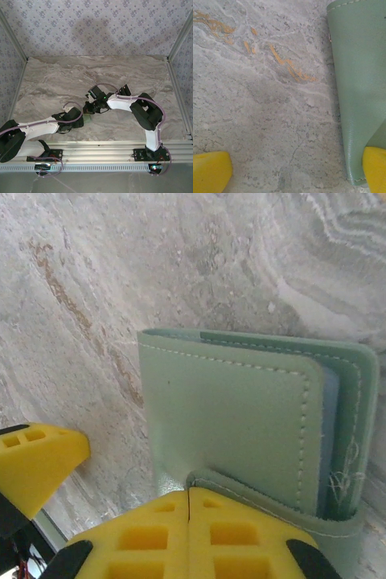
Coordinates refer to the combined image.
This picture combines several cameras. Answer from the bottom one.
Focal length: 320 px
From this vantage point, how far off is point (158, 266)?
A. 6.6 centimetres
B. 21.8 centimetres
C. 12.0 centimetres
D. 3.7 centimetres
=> C
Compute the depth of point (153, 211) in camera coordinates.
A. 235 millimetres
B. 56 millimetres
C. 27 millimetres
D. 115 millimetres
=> D
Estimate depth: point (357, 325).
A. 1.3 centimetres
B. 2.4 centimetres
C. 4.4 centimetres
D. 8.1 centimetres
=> D
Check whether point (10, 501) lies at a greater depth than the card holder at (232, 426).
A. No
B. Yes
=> B
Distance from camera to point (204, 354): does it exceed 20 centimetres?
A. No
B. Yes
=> A
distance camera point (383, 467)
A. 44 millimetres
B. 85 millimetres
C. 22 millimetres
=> B
